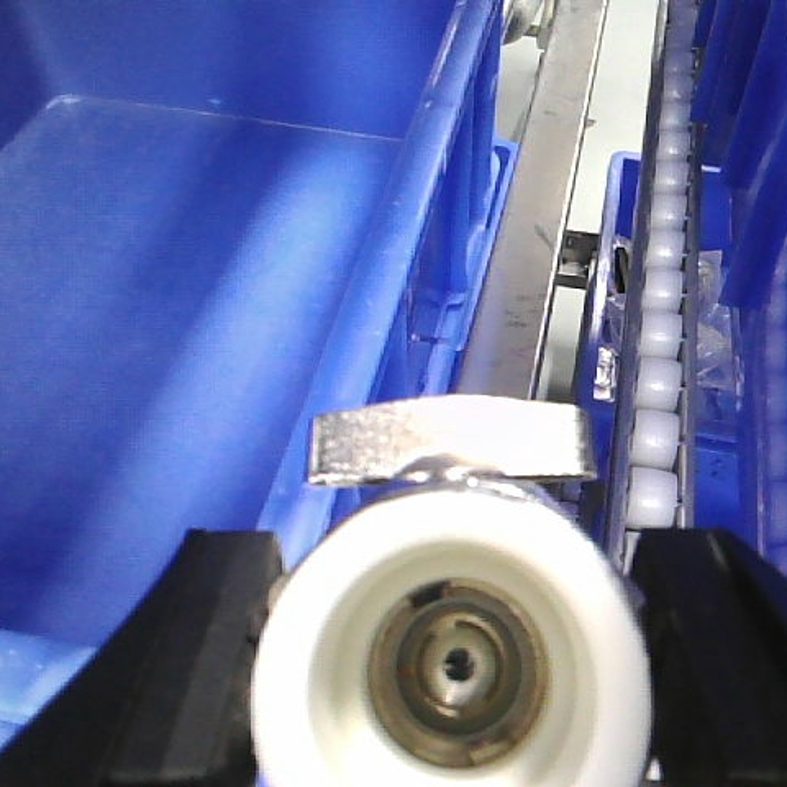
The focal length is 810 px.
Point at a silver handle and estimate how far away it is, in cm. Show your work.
Position in the image: (448, 448)
Opposite edges: (311, 443), (588, 434)
Apparent span = √((588 - 311)² + (443 - 434)²) = 277 px
True span ≈ 4.3 cm
Distance from the camera = focal length · true span / apparent span = 810 · 4.3 / 277 = 12.6 cm
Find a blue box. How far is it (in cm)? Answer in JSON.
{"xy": [146, 313], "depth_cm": 45.9}
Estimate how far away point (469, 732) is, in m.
0.097
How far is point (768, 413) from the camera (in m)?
0.374
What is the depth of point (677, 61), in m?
0.654
